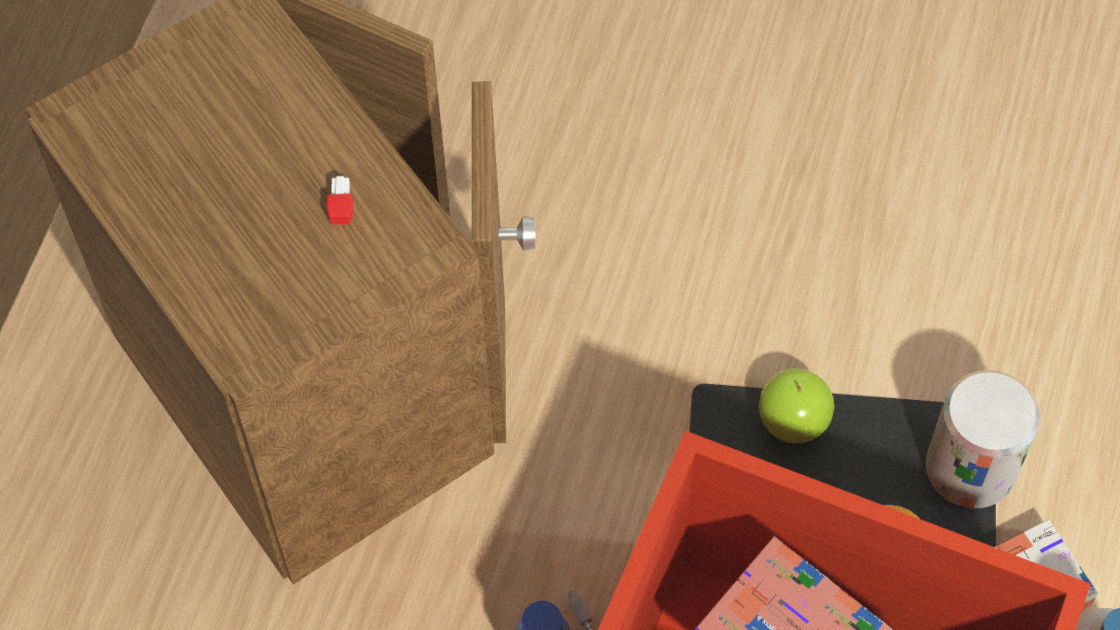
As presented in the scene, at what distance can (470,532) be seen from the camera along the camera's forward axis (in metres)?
1.787

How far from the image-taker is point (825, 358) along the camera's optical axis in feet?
6.096

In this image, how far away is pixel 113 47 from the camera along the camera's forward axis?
109.18 inches

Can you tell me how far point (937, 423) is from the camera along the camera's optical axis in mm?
1749

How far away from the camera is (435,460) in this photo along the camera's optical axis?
175.4 cm

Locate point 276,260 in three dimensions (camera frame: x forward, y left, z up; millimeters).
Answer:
(1518, 194, 37)

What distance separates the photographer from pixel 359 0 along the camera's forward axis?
2.033 m

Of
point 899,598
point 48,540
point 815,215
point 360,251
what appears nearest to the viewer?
point 360,251

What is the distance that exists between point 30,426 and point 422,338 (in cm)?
43.7

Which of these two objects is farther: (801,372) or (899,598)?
(801,372)

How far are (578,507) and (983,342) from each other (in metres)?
0.371

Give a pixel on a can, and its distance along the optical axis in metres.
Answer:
[982,438], 1.700 metres

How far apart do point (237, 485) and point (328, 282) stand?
25.1 cm

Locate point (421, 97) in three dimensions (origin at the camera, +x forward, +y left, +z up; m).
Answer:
(1.651, 0.103, 0.162)

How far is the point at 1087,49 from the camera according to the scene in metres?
2.002

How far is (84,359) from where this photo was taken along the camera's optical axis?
1.863m

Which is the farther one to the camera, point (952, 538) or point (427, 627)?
point (427, 627)

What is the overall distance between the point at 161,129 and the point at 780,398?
0.543 meters
